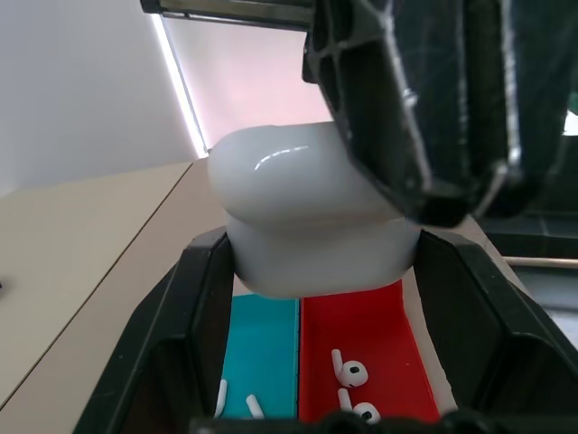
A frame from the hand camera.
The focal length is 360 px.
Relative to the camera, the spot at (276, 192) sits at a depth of 7.0 centimetres.
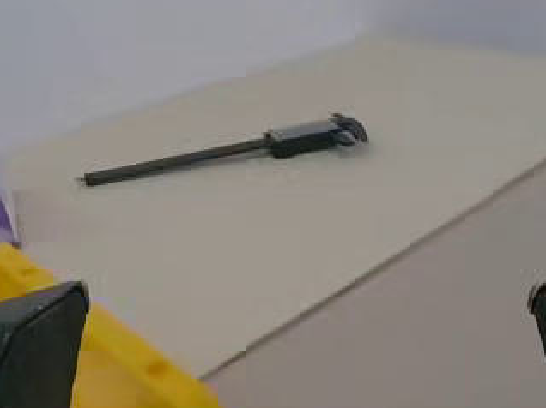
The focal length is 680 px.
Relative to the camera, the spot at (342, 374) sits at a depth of 29.5 centimetres.
